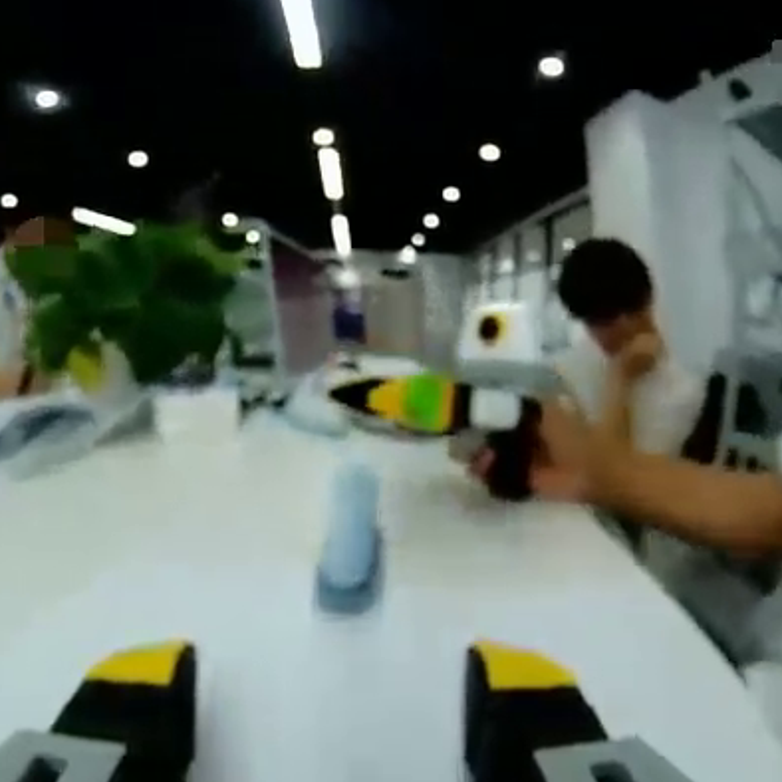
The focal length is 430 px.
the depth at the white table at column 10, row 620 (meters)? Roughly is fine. ~0.15 m.
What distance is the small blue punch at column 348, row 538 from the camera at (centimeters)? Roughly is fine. ~17 cm.
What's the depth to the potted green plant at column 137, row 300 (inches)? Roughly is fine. ~15 in.
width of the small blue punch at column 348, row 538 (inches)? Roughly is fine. ~1 in.
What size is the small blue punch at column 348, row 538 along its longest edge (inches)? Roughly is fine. ~3 in.
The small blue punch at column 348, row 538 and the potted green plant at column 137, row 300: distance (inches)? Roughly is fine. ~14 in.
